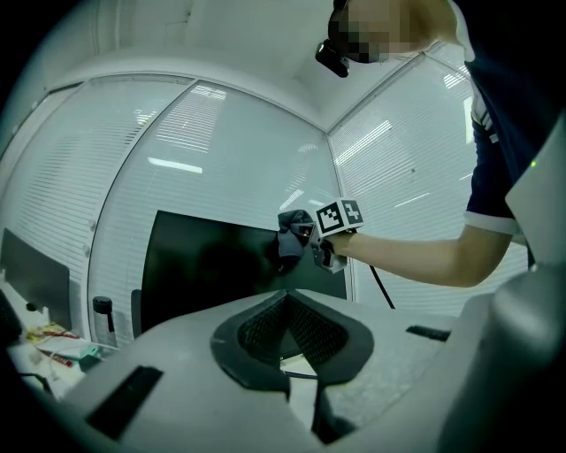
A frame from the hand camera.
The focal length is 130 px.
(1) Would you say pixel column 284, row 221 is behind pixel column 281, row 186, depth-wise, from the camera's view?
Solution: nope
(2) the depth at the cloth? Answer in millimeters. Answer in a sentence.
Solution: The distance from the camera to the cloth is 390 millimetres.
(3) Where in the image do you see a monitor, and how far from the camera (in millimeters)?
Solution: column 212, row 266, 283 millimetres
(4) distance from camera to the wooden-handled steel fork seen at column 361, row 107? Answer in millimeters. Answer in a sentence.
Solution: I'd need a view that shows the wooden-handled steel fork, and this one doesn't.
